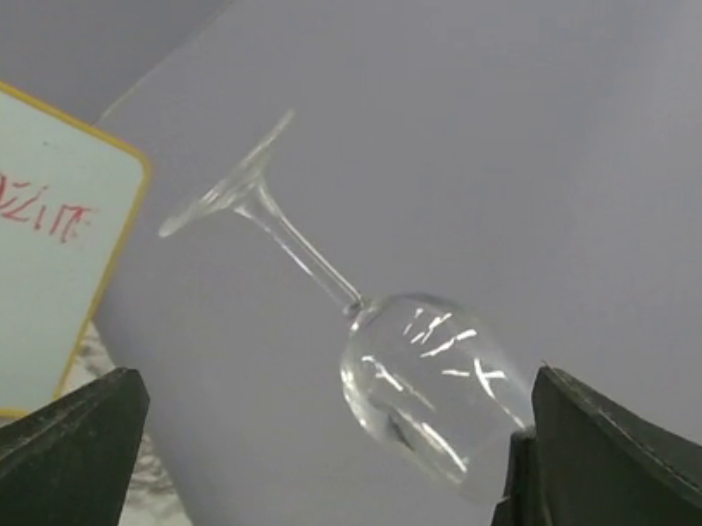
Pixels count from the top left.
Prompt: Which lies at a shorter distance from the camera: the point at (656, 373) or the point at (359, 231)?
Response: point at (656, 373)

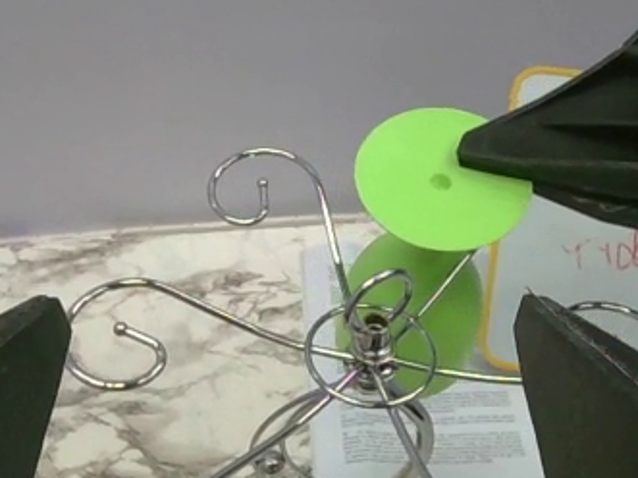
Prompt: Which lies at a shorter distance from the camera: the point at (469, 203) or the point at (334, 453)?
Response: point at (469, 203)

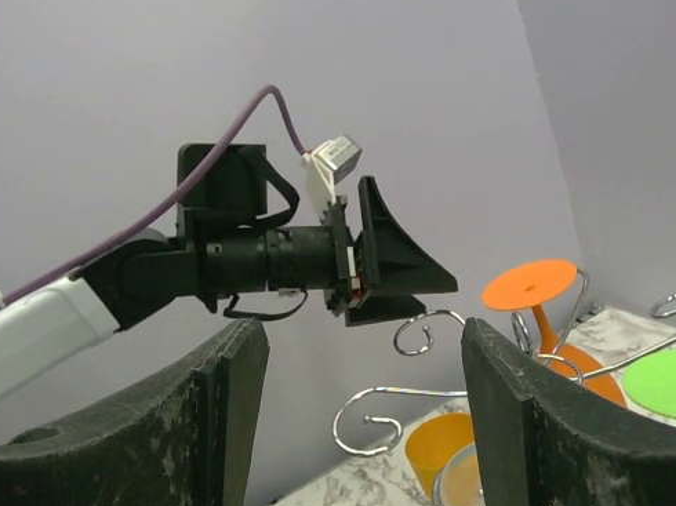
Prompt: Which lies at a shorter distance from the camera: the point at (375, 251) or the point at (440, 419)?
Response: point at (375, 251)

